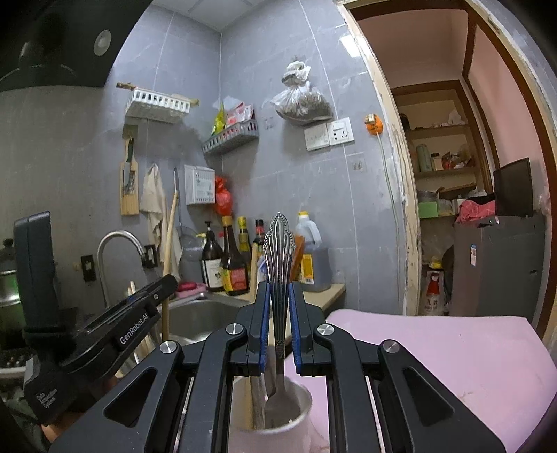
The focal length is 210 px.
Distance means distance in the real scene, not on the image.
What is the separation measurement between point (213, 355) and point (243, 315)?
0.03 meters

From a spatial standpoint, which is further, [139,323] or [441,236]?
[441,236]

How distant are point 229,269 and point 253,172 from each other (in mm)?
421

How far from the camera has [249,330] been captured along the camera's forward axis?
0.08 metres

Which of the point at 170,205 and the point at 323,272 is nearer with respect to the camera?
the point at 323,272

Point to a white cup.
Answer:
(275, 432)

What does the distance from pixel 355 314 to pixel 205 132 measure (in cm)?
95.7

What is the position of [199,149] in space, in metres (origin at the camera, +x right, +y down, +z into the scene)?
(-0.346, -0.379, 0.876)

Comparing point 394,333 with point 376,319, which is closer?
point 394,333

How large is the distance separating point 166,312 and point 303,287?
1.744ft

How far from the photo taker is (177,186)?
30.94 inches

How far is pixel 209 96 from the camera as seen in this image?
2.985 feet

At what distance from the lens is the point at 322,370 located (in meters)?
0.07

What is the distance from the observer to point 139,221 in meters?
0.65

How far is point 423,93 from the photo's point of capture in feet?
4.27

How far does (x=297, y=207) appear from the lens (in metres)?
0.76

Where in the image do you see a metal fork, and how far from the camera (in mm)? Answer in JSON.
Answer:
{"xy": [279, 251], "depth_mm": 125}

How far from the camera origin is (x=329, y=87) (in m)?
0.63

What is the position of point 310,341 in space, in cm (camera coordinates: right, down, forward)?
(1.3, 4.3, 7.6)
